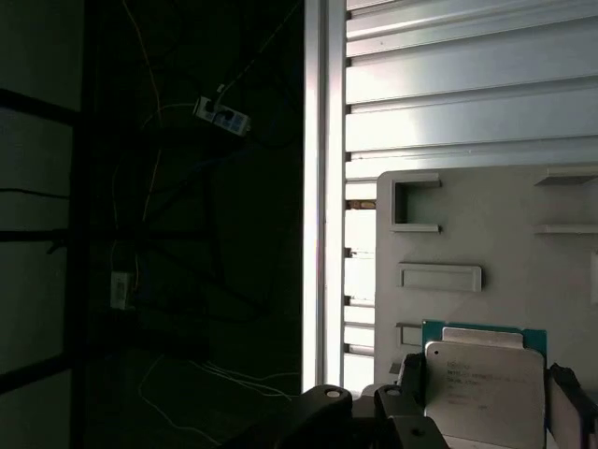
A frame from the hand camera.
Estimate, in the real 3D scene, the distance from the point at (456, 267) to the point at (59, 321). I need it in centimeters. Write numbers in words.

One hundred sixty-three centimetres.

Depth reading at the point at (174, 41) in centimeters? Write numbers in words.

One hundred thirty-five centimetres.

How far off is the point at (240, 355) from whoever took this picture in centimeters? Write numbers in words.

One hundred twenty-three centimetres.

